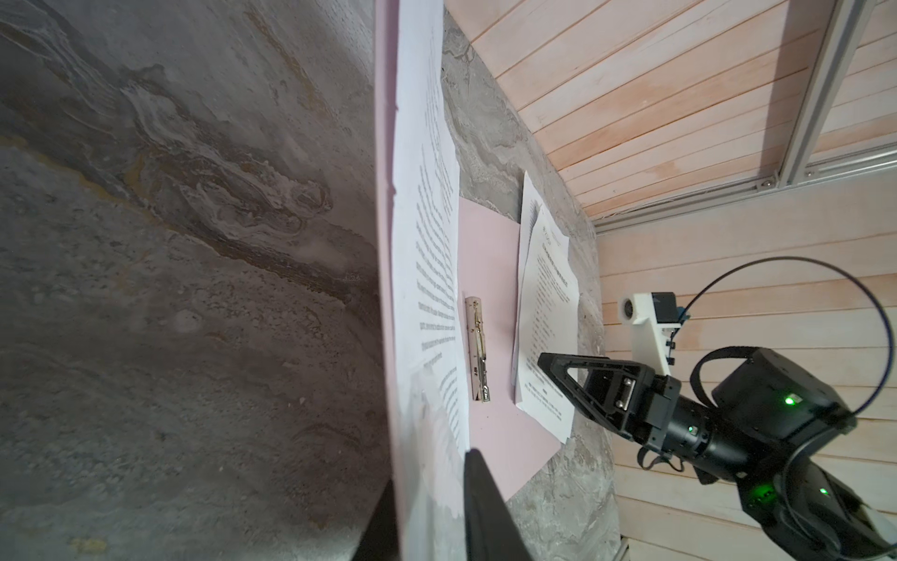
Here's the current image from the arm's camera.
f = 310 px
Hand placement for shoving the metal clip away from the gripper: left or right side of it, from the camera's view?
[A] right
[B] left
B
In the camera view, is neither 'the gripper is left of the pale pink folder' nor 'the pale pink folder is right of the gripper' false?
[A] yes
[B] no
A
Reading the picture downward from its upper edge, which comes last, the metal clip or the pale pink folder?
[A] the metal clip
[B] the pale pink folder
B
